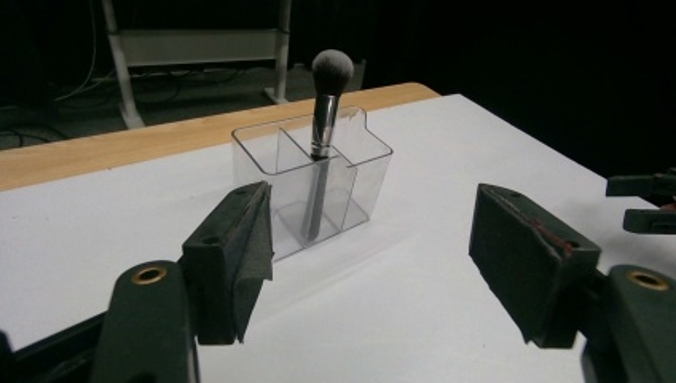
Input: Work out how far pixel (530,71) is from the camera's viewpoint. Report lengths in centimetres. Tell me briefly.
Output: Relative to the camera, pixel (530,71) sits at a depth of 83.5 centimetres.
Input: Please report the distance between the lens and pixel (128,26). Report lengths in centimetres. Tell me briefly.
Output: From the viewpoint of this photo, pixel (128,26) is 150.0 centimetres away.
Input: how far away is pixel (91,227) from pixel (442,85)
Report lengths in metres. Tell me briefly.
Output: In the real scene, pixel (442,85) and pixel (91,227) are separated by 1.071 metres, point to point.
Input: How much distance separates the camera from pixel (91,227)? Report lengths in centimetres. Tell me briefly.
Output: Along the camera's viewing axis, pixel (91,227) is 29.4 centimetres out.
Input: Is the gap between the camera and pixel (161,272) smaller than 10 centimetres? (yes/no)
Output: yes
